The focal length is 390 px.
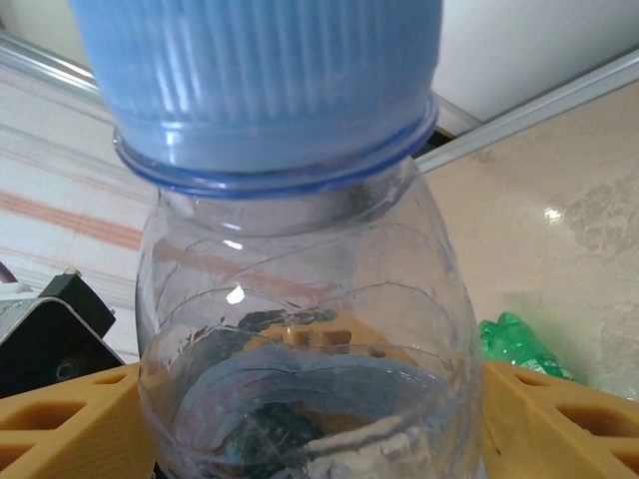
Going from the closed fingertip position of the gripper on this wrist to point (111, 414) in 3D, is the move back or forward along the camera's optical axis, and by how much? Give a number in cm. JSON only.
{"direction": "back", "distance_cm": 2.4}

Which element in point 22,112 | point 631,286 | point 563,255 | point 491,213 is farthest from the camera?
point 22,112

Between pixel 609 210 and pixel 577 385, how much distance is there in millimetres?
421

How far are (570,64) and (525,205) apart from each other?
0.743ft

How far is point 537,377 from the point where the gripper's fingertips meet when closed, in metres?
0.047

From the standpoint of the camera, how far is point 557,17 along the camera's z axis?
0.487 meters

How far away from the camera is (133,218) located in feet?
2.340

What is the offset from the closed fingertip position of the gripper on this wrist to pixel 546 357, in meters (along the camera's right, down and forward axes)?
(0.221, 0.083, 0.284)

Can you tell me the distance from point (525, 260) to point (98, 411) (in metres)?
0.502

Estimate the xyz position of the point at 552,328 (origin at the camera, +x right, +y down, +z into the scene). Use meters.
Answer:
(0.254, 0.099, 0.422)

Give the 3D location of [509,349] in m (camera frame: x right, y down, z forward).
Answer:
(0.197, 0.115, 0.399)

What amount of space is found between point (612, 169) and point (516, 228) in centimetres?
12.1

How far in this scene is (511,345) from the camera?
0.400 meters

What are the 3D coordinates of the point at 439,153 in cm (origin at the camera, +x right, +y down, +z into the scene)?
(21.8, -14.9, 69.6)

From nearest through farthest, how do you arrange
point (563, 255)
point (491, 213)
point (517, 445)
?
point (517, 445), point (563, 255), point (491, 213)

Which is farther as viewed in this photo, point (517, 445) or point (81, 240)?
point (81, 240)

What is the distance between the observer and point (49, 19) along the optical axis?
61.3 cm

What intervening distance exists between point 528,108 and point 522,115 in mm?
11

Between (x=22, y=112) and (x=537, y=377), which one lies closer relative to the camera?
(x=537, y=377)

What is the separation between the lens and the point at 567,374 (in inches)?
14.64

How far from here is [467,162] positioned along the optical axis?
62.4cm

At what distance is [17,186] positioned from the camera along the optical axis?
643 millimetres

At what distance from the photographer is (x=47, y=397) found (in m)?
0.073

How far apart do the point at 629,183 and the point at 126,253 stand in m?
0.732

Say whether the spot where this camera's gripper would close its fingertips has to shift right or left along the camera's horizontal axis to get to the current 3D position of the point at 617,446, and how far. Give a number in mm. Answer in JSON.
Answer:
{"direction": "right", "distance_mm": 44}

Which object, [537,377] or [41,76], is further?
[41,76]

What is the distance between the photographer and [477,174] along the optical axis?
59.5 centimetres
